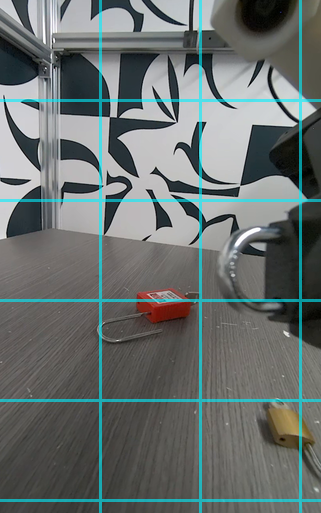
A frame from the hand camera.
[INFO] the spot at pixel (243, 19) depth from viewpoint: 12.5 centimetres
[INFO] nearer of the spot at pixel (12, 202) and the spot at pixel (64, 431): the spot at pixel (64, 431)
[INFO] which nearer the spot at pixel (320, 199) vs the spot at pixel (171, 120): the spot at pixel (320, 199)
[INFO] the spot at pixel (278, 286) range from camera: 8.6 centimetres
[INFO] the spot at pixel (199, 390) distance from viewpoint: 19.3 centimetres
